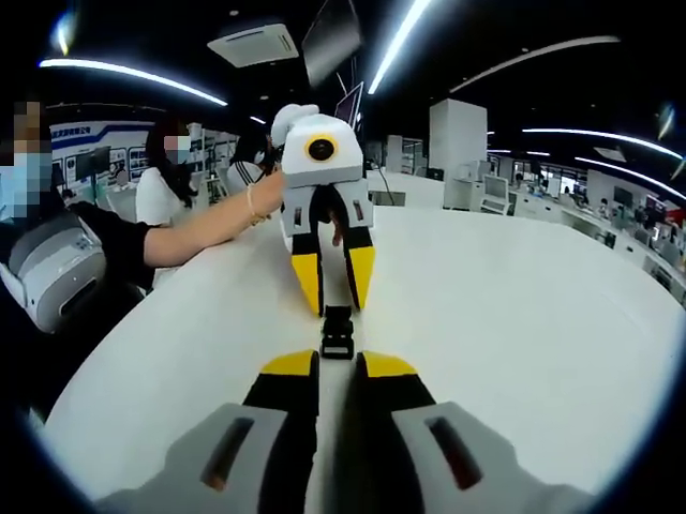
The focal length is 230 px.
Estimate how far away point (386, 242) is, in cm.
35.1
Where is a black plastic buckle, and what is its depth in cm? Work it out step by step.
Location: (337, 332)
Endpoints: (323, 333), (352, 333)
Span in the image = 352 - 323 = 29 px
Physical span ≈ 2.1 cm
Distance = focal length · physical span / span in the image = 230 · 2.1 / 29 = 16.7 cm
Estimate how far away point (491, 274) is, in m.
0.25
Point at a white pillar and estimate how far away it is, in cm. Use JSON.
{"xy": [458, 127], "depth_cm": 392.8}
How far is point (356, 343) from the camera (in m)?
0.15
